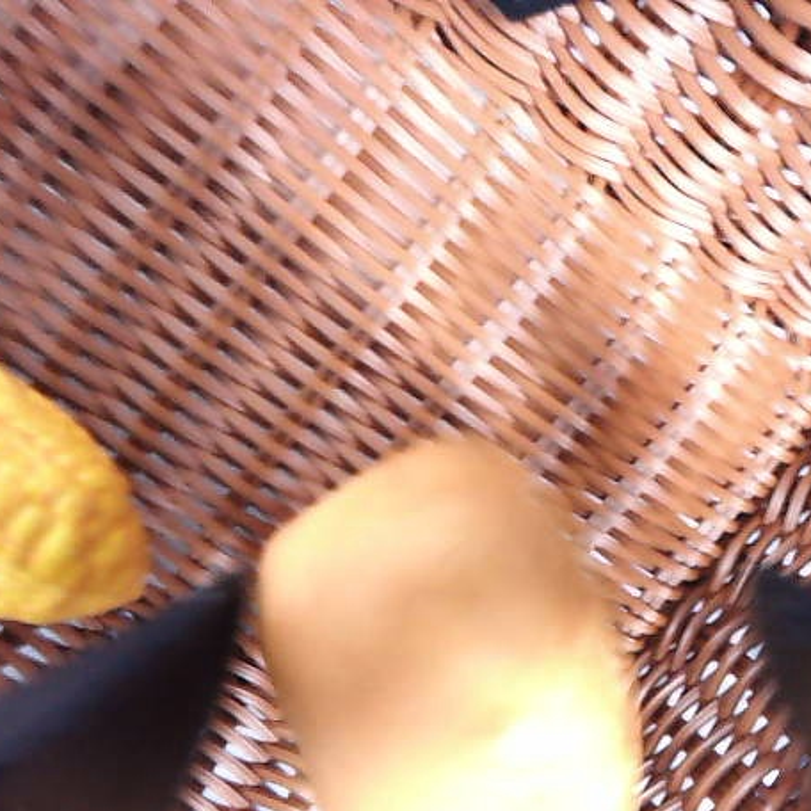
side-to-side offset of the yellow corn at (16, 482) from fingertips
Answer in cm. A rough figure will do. Left 9 centimetres
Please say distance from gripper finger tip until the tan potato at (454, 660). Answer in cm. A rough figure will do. 3 centimetres
